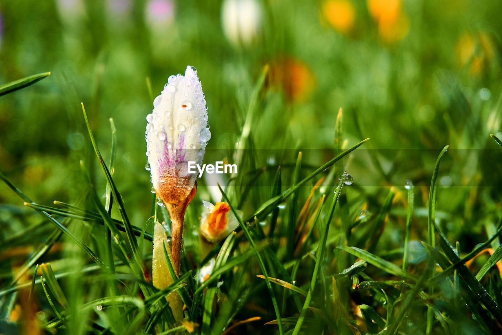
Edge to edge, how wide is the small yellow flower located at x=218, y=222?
1.1 centimetres
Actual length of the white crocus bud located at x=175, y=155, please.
5.4 centimetres
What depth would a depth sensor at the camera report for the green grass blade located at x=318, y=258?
13.7 centimetres
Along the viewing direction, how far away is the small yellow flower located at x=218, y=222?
14.1 centimetres
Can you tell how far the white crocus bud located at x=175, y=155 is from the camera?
12.9 centimetres
